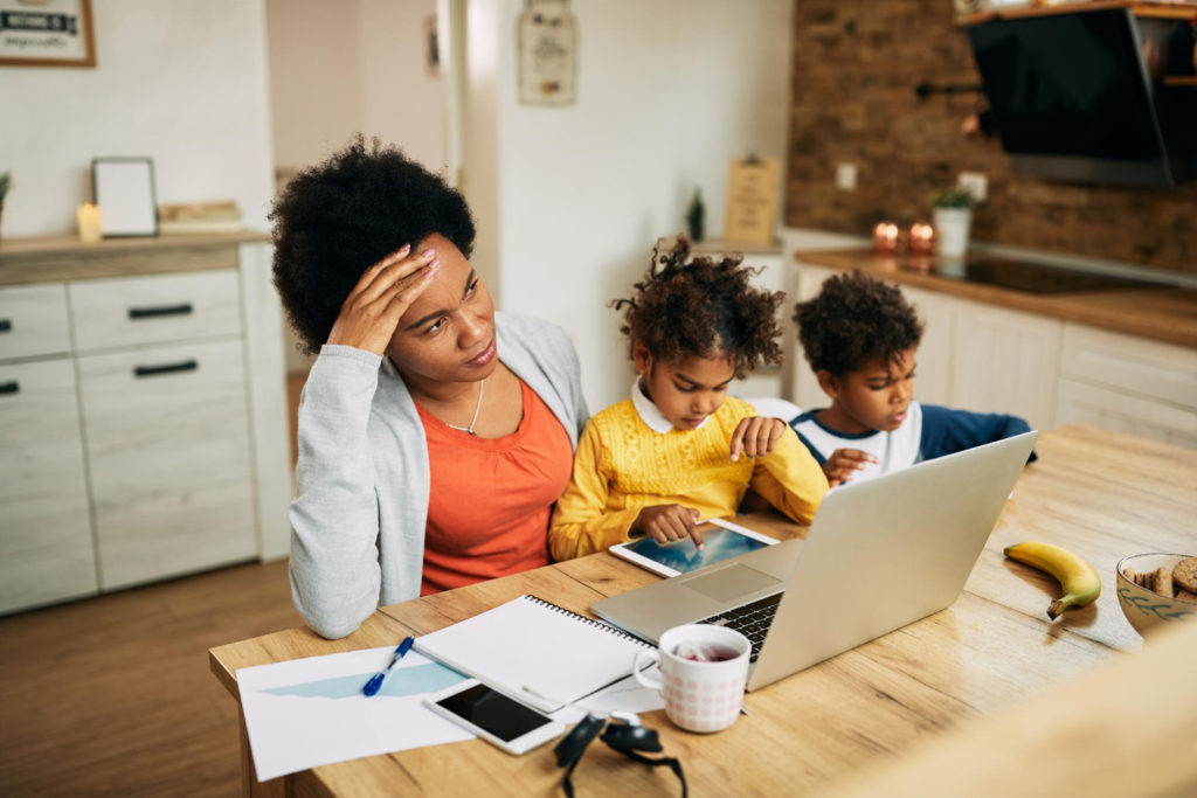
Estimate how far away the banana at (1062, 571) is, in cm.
130.8
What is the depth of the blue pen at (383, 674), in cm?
106.5
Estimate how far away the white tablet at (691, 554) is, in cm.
142.2
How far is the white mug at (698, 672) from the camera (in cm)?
94.9
